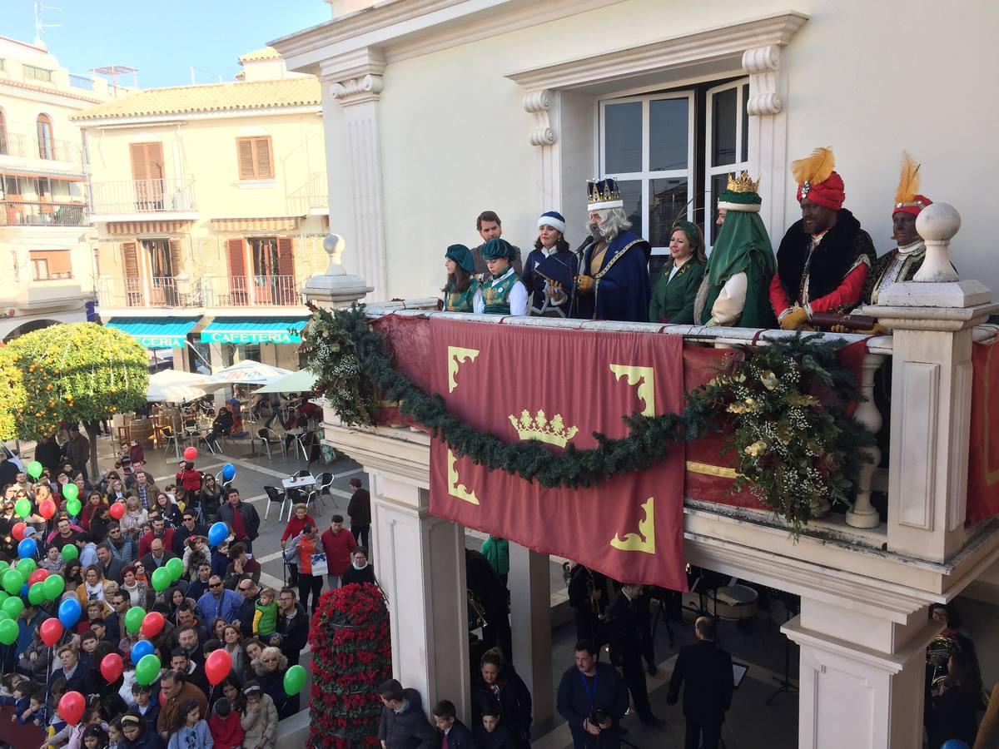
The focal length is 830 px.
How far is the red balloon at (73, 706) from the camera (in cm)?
785.9
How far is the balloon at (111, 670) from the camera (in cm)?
853.9
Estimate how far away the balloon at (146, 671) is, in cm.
803.1
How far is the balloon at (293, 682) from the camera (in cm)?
846.1
